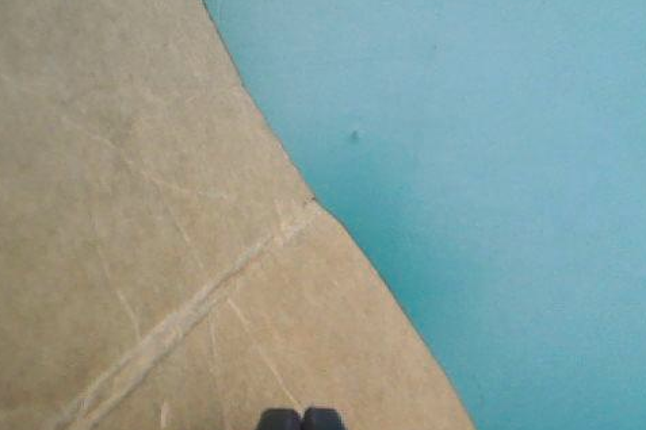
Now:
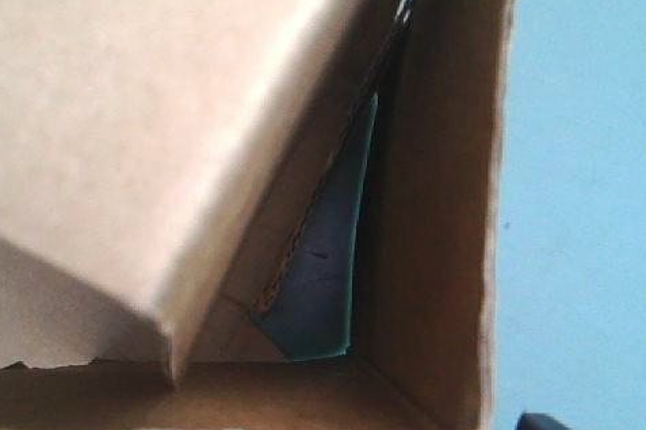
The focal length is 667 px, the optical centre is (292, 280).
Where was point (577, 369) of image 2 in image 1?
[488, 262]
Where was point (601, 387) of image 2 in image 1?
[520, 272]
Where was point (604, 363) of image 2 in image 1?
[515, 245]
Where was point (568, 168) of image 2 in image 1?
[405, 42]
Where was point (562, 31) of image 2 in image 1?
out of view
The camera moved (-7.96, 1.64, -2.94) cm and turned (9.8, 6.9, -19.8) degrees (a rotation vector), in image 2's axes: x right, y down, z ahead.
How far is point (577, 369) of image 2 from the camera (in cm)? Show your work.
Same point in image 1: (488, 262)
Lens distortion: small
With the camera's turn undone = (488, 262) rotated by (-9.8, -6.9, 19.8) degrees = (382, 427)
Shift in x = 382 - 577 = -195 px
Pixels from centre = 382 - 292 = 90 px
Depth = (focal length · move right - pixels from centre · move ahead) / shift = (667 · (-7.96) - 90 · (-2.94)) / (-195) = (-5309.32 - (-264.6)) / (-195) = -5044.72 / (-195) = 25.9 cm
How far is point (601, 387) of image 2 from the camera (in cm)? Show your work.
Same point in image 1: (520, 272)
Lens distortion: small
With the camera's turn undone = (520, 272) rotated by (-9.8, -6.9, 19.8) degrees = (409, 447)
Shift in x = 409 - 601 = -192 px
Pixels from centre = 409 - 292 = 117 px
Depth = (focal length · move right - pixels from centre · move ahead) / shift = (667 · (-7.96) - 117 · (-2.94)) / (-192) = (-5309.32 - (-343.98)) / (-192) = -4965.34 / (-192) = 25.9 cm
